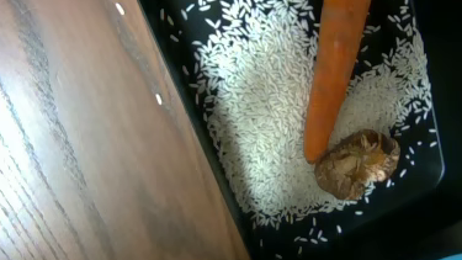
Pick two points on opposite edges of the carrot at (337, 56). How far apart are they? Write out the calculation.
True size ≈ 2.3 cm
Endpoints: (318, 52), (354, 61)
Size in the image = √((354 − 318)² + (61 − 52)²) = 37 px
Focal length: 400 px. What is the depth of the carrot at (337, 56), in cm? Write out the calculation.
Distance from the camera = focal length × true size ÷ size in the image = 400 × 2.3 ÷ 37 = 24.9 cm
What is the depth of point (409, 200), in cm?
32.8
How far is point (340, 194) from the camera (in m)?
0.283
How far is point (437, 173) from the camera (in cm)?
32.9
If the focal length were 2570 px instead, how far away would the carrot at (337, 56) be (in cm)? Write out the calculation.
Distance from the camera = focal length × true size ÷ size in the image = 2570 × 2.3 ÷ 37 = 159.8 cm
